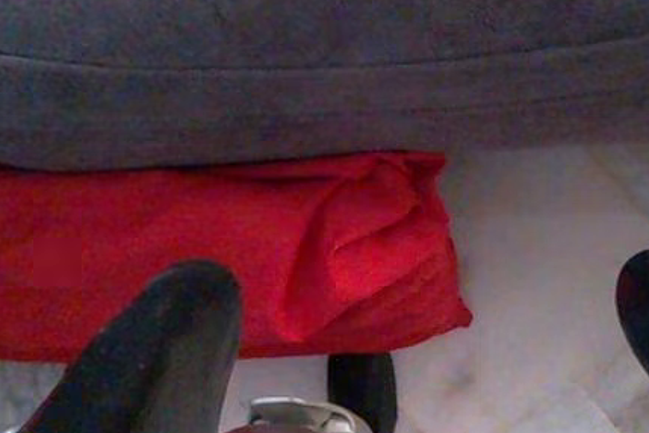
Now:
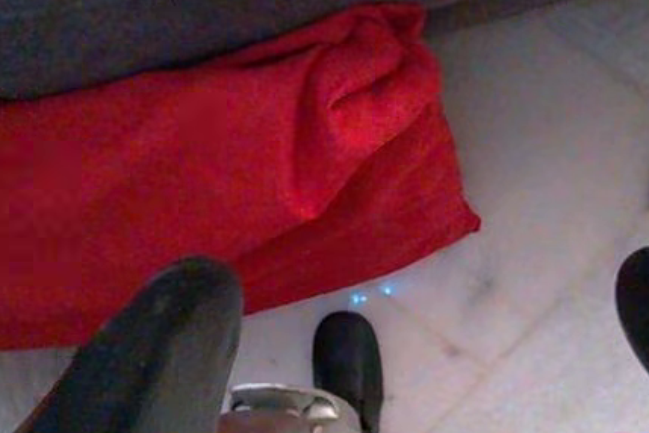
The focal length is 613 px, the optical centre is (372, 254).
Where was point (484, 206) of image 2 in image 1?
[478, 305]
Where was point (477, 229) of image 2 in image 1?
[467, 325]
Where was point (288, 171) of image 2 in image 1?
[280, 297]
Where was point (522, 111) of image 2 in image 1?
[535, 218]
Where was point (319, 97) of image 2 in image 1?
[326, 234]
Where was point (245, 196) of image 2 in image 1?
hidden
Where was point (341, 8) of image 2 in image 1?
[362, 153]
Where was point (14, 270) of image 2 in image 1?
[5, 310]
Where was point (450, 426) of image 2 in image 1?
out of view
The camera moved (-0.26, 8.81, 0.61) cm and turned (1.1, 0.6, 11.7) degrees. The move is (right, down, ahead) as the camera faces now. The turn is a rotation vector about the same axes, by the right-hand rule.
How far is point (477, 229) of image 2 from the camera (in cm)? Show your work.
In image 1: (467, 325)
Lens distortion: small
Without the rotation = (467, 325) rotated by (-1.1, -0.6, -11.7) degrees = (474, 317)
Disparity in y = 317 - 229 = 88 px
Pixels from centre = 317 - 254 = 63 px
Depth = (focal length * move down - pixels from centre * move ahead) / disparity = (613 * 8.81 - 63 * 0.61) / 88 = (5400.53 - 38.43) / 88 = 5362.1 / 88 = 60.9 cm
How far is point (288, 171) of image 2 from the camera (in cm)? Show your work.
In image 1: (280, 297)
Lens distortion: small
Without the rotation = (280, 297) rotated by (-1.1, -0.6, -11.7) degrees = (285, 327)
Disparity in y = 327 - 171 = 156 px
Pixels from centre = 327 - 254 = 73 px
Depth = (focal length * move down - pixels from centre * move ahead) / disparity = (613 * 8.81 - 73 * 0.61) / 156 = (5400.53 - 44.53) / 156 = 5356 / 156 = 34.3 cm
